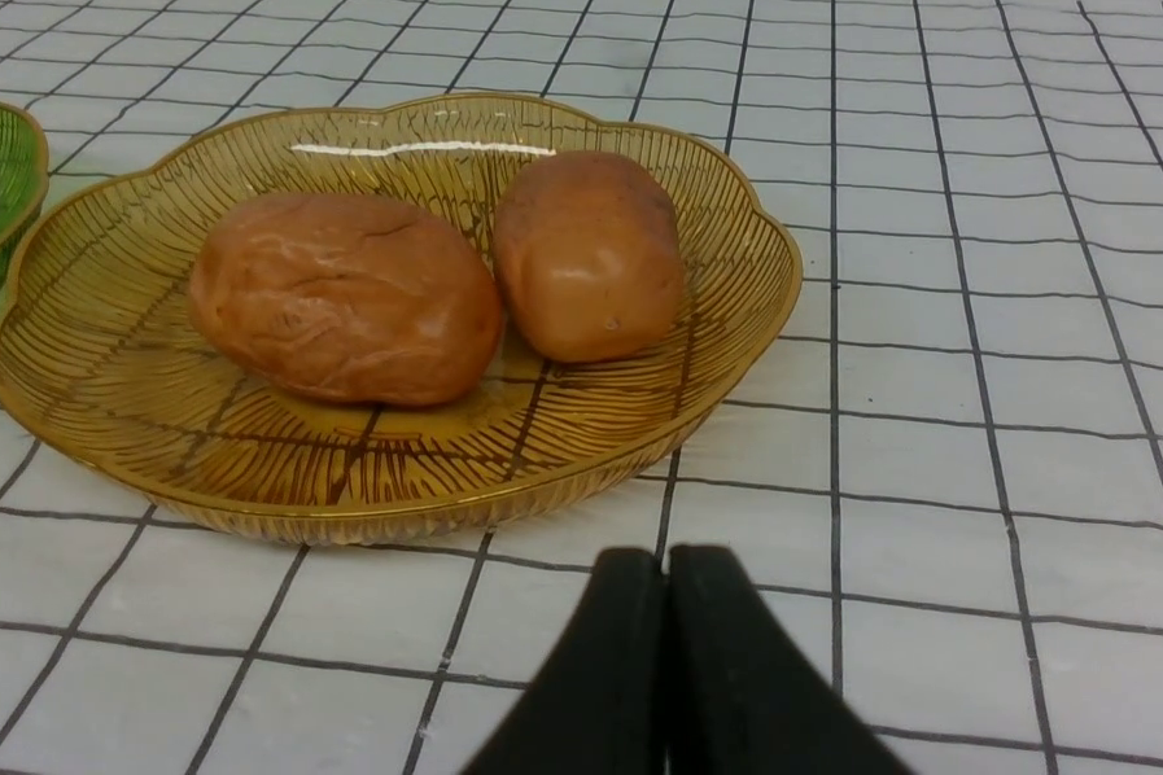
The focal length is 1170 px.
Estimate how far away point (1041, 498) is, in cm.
34.3
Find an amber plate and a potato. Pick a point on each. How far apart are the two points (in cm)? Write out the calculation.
Amber plate: at (283, 468), depth ≈ 35.1 cm
Potato: at (346, 303), depth ≈ 33.5 cm
Difference across the image ≈ 5.4 cm
Depth difference = 35.1 − 33.5 = 1.6 cm
Distance = √(difference across the image² + depth difference²) = √(5.4² + 1.6²) = 5.6 cm
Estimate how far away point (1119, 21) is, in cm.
67.4
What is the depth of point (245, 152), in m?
0.456
